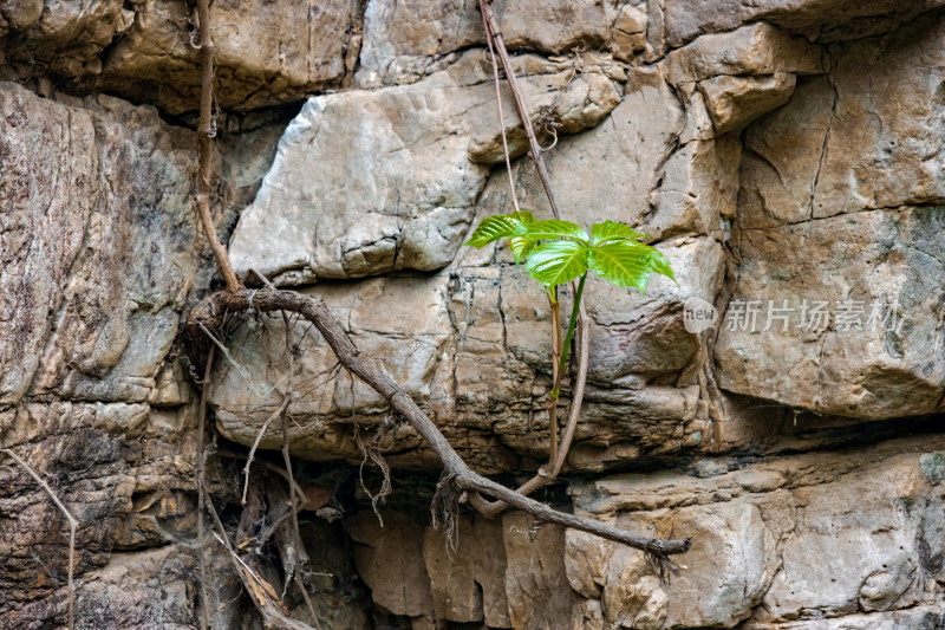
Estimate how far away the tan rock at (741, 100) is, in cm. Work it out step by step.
Edges: (707, 108), (796, 80)
True size ≈ 32.5 cm
Apparent size = √((796 − 707)² + (108 − 80)²) = 93 px
Focal length ≈ 880 px
Depth = focal length × true size / apparent size = 880 × 32.5 / 93 = 307.5 cm
